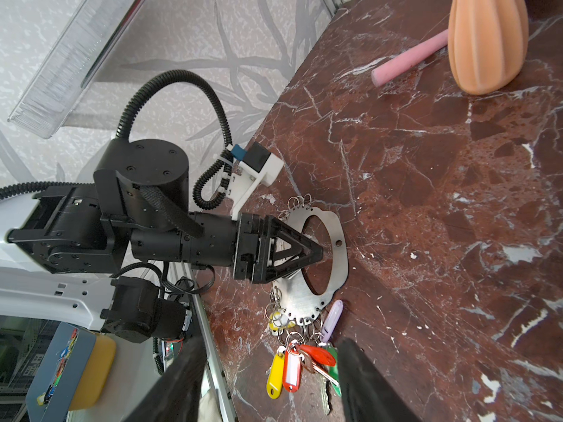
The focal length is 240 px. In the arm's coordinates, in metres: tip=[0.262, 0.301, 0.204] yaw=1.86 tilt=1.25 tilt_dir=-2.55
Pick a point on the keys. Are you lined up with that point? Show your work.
Keys: at (291, 369)
Spot straight below the gripper: (411, 382)
Error right in the picture ≈ -0.129 m
Error up in the picture ≈ 0.020 m
Picture right, in the arm's axes = (cos(yaw), sin(yaw)) = (cos(1.86), sin(1.86)) = (-0.285, 0.958)
Picture up, in the arm's axes = (-sin(yaw), cos(yaw)) = (-0.958, -0.285)
Move = error right * picture right + error up * picture up = -0.129 * (-0.285, 0.958) + 0.020 * (-0.958, -0.285) = (0.018, -0.129) m
New position = tip + move = (0.262, 0.301) + (0.018, -0.129) = (0.280, 0.172) m
Length of the move = sqrt(0.018^2 + (-0.129)^2) = 0.130 m
Lined up (within 0.02 m)? 0.130 >= 0.02, so no
